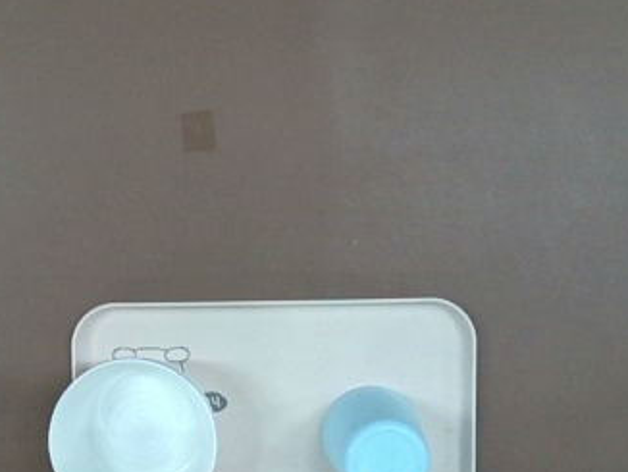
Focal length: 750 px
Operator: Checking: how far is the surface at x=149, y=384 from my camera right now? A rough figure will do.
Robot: 54 cm
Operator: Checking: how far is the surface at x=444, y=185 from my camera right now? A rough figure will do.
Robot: 58 cm
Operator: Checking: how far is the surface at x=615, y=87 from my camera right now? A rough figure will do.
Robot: 59 cm
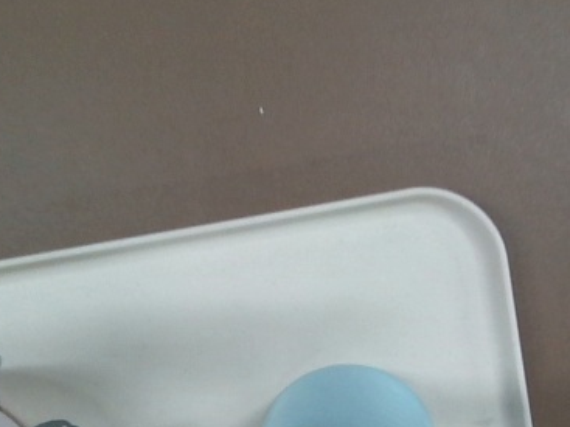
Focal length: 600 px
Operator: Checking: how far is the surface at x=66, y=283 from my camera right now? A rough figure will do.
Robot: 26 cm
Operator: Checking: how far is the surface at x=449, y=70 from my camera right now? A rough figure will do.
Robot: 25 cm
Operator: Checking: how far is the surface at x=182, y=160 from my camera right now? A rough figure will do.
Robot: 26 cm
